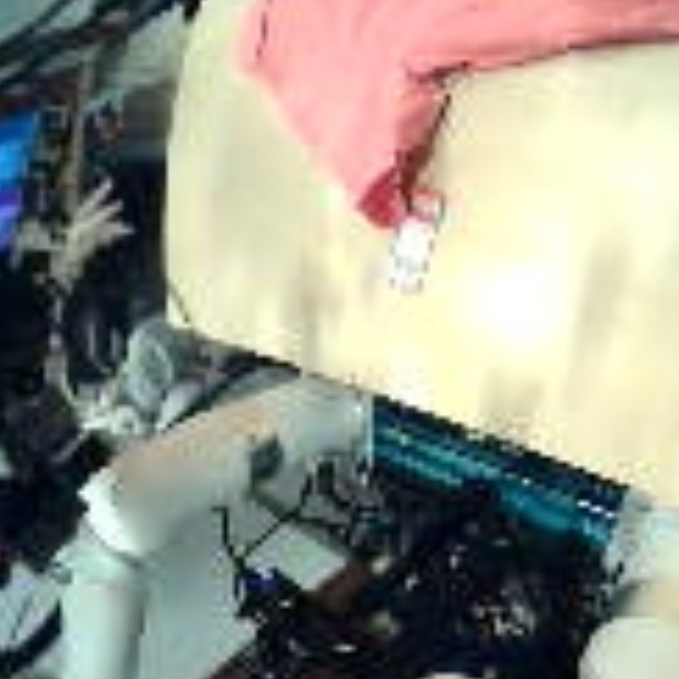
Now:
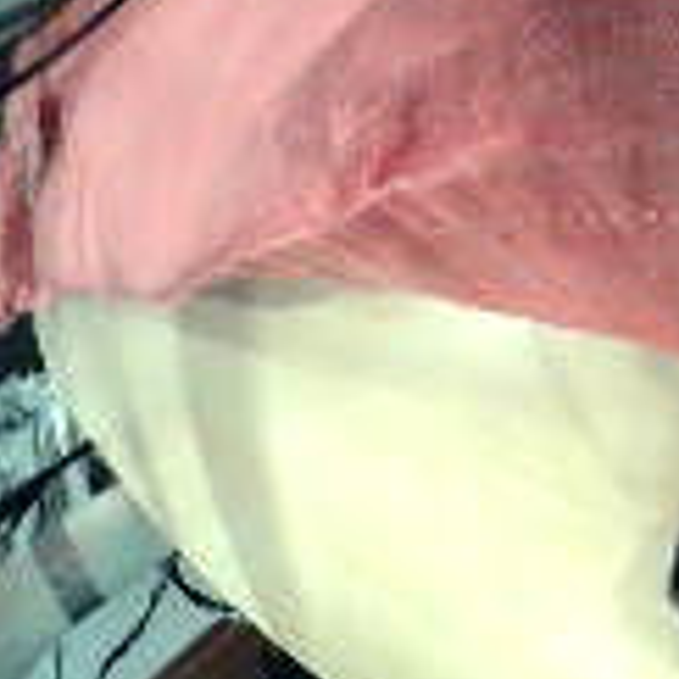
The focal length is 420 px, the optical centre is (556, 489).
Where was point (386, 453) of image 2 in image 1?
out of view
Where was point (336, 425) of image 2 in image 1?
[653, 213]
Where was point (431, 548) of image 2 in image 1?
out of view
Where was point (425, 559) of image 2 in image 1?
out of view
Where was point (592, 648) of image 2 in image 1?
out of view
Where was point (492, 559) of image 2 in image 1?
out of view
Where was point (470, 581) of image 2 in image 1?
out of view
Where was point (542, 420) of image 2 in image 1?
out of view
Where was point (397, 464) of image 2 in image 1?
out of view
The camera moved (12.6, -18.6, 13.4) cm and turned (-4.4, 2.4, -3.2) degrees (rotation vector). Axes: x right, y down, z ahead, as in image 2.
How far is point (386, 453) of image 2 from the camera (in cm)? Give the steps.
Match in image 1: out of view, so can't triangulate
Estimated depth ~ 10.2 cm
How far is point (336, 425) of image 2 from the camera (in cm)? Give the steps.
Match in image 1: (653, 213)
Lens distortion: too large to triangulate
Estimated depth ~ 10.5 cm
